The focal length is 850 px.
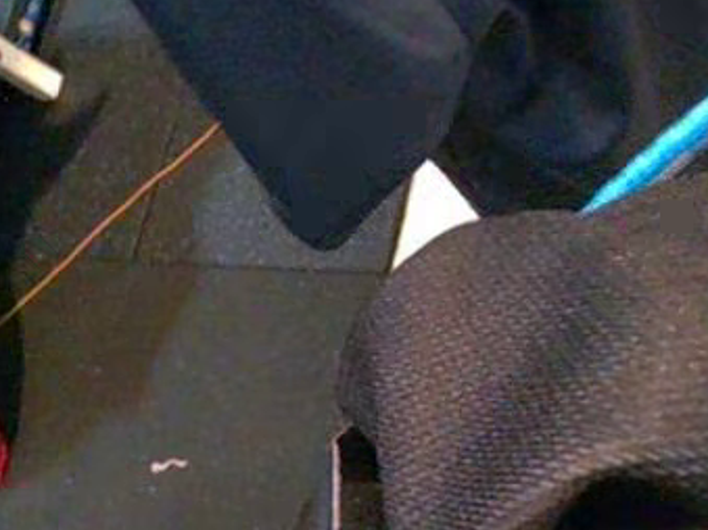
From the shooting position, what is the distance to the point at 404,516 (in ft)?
0.212

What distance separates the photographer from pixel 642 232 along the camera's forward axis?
73 mm

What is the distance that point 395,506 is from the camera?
0.216ft

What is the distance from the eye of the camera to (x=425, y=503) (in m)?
0.064

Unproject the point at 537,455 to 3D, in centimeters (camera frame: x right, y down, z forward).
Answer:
(1.3, 1.4, 5.9)

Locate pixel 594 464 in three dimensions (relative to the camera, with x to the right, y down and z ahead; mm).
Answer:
(16, 14, 58)

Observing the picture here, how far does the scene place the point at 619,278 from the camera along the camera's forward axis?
0.068 metres

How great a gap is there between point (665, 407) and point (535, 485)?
0.011 m

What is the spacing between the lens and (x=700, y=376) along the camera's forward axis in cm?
6.0

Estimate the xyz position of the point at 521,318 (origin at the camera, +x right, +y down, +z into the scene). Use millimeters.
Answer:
(14, 4, 69)

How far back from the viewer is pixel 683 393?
2.35 inches

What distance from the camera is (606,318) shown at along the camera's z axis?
6.5 cm

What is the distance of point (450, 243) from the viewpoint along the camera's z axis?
82 mm
